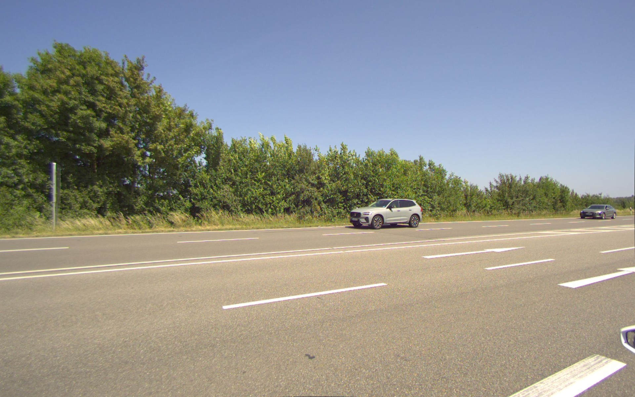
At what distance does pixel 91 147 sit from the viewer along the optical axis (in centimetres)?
1603

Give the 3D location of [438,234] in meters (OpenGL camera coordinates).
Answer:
(5.23, -1.41, -14.35)

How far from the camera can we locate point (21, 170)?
1592 cm

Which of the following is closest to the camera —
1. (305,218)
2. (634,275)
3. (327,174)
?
(634,275)

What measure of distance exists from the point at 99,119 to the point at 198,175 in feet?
18.3

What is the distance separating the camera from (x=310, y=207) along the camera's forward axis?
23429 mm

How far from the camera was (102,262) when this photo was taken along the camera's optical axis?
740 cm

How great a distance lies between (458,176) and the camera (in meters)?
32.1

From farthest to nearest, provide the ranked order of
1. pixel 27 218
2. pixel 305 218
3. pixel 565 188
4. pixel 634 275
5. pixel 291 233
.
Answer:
pixel 565 188
pixel 305 218
pixel 27 218
pixel 291 233
pixel 634 275

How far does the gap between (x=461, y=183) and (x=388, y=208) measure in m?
16.9

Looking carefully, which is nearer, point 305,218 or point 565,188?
point 305,218

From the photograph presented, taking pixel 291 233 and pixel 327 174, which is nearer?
pixel 291 233

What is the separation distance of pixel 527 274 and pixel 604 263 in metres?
2.97

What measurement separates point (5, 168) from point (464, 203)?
35245mm

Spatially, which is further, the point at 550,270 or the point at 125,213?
the point at 125,213

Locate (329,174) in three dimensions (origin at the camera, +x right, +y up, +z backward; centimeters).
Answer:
(71, 196, -2505)

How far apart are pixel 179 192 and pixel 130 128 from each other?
4.52 meters

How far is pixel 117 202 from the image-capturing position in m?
18.3

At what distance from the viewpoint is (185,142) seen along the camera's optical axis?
65.2ft

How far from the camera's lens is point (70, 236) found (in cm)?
1197

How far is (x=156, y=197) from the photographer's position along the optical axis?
18.6 meters

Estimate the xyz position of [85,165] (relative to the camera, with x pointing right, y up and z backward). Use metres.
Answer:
(-12.51, 1.81, -17.40)

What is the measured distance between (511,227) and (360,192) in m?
11.1
